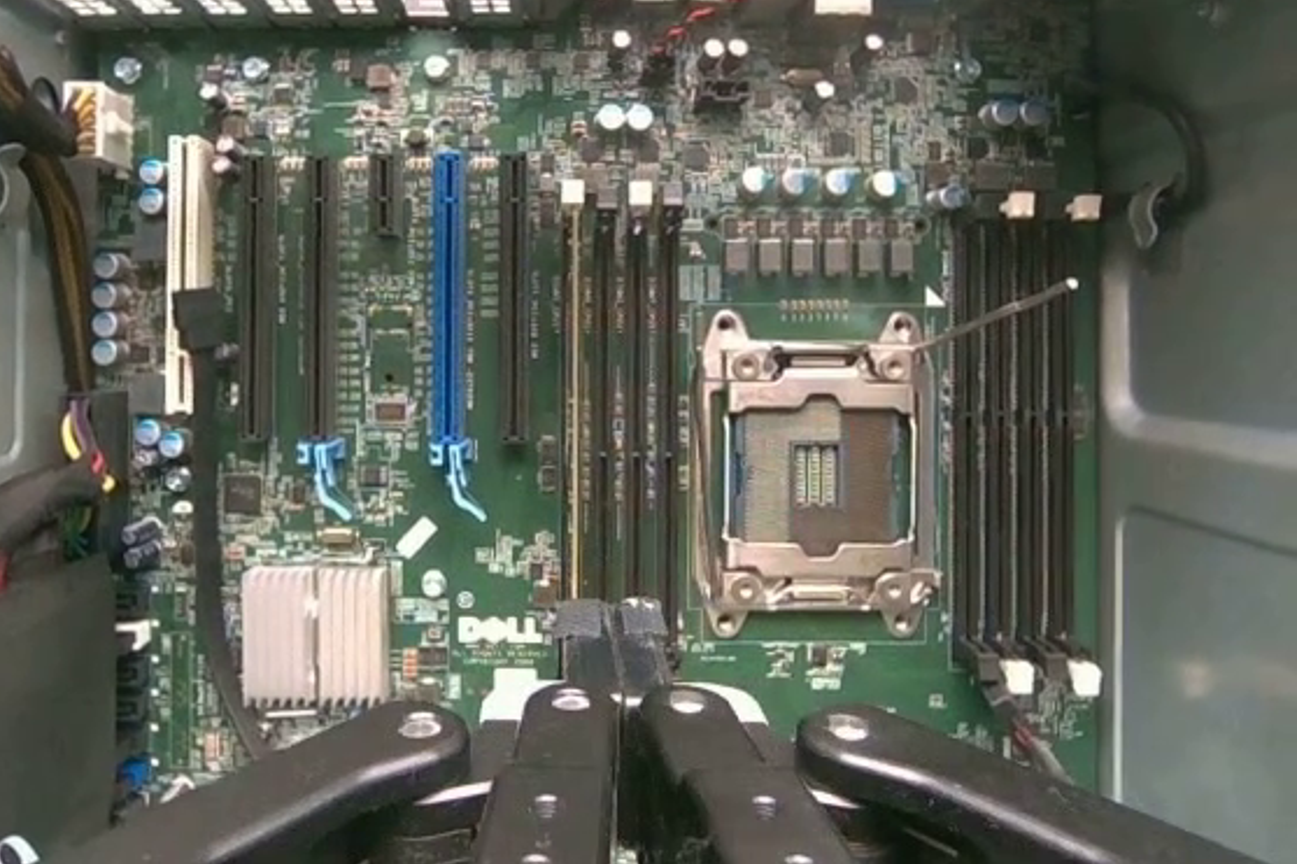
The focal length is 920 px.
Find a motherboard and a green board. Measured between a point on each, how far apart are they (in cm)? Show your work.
Motherboard: pixel (590, 199), depth ≈ 29.0 cm
Green board: pixel (522, 94), depth ≈ 29.5 cm
Offset in the image plane ≈ 4.1 cm
Depth offset = 29.5 - 29.0 = 0.5 cm
Straight-line distance = √(offset in the image plane² + depth offset²) = √(4.1² + 0.5²) = 4.1 cm
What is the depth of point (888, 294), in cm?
29.2
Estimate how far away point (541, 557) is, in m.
0.292
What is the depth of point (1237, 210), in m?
0.240
